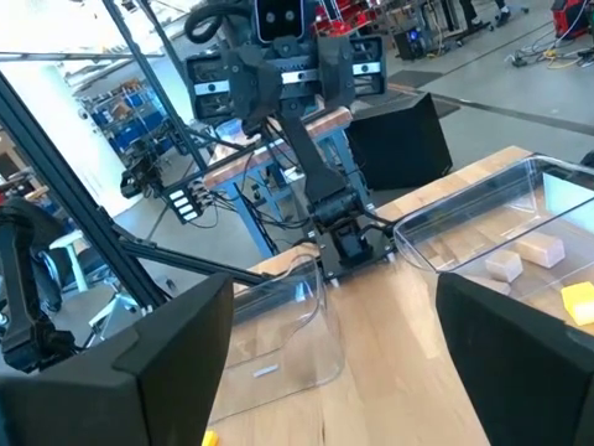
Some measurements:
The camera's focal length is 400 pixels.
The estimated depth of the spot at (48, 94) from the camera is 415 centimetres.
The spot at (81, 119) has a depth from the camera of 434 centimetres.
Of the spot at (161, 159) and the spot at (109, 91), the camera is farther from the spot at (109, 91).
